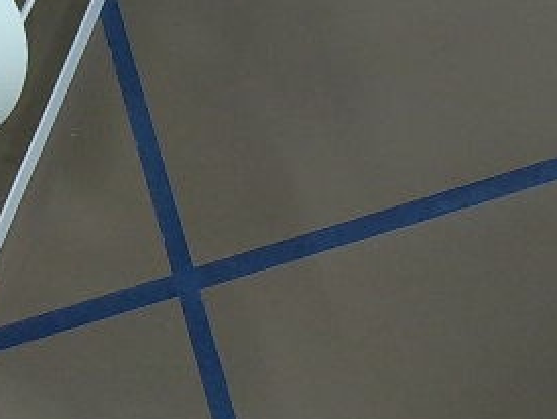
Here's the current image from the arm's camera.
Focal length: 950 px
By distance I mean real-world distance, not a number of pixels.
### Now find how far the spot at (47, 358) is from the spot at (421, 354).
0.166 meters.

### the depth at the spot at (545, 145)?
0.424 meters.

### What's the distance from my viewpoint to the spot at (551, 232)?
0.421 meters.

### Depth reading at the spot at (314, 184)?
0.428 meters.

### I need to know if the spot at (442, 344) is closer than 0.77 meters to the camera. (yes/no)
Yes.

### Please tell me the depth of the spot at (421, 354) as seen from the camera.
0.420 meters.

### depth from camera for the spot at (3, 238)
0.431 meters.

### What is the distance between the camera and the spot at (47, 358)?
0.428 meters.

